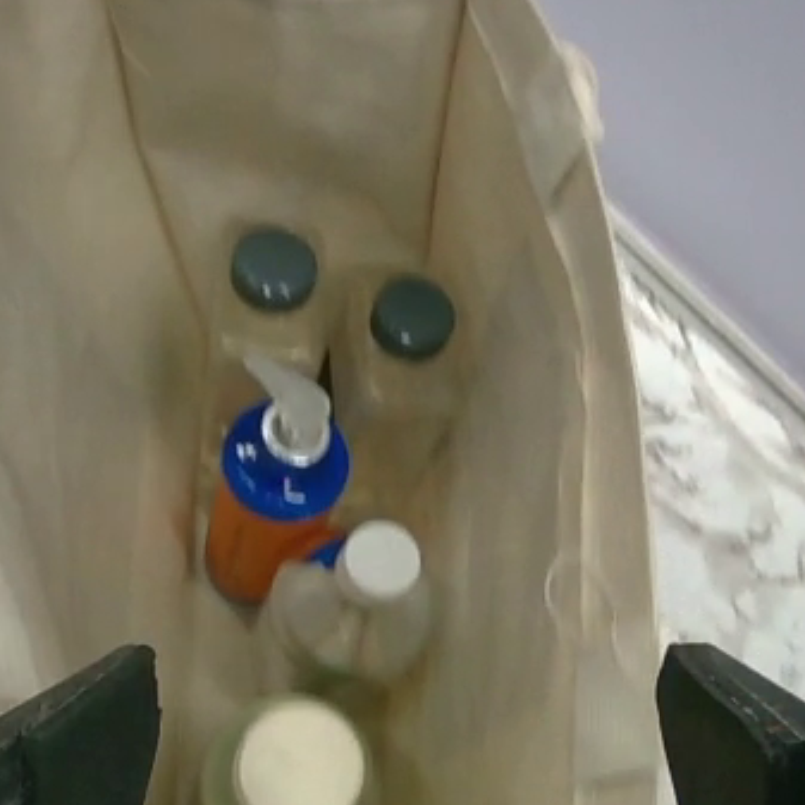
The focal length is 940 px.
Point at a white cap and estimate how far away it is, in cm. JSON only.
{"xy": [297, 772], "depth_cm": 34.1}
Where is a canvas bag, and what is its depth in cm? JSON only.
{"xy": [84, 123], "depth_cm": 33.9}
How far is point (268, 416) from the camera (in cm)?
37.9
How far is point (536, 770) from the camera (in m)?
0.272
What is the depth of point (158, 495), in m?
0.470
